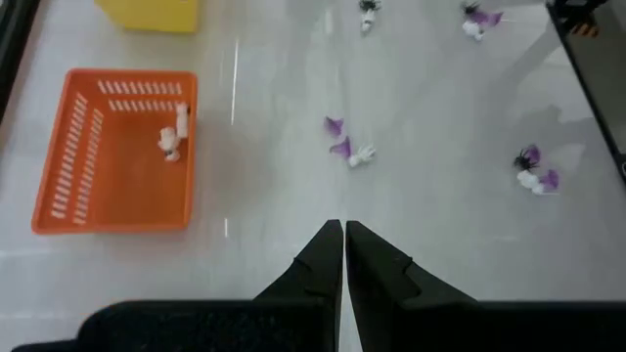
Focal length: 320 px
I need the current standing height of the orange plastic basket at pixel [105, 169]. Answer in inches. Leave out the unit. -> 2.3
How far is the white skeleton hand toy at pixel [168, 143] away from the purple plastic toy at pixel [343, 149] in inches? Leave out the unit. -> 7.3
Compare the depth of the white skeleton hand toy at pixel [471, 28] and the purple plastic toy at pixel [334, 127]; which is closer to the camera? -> purple plastic toy
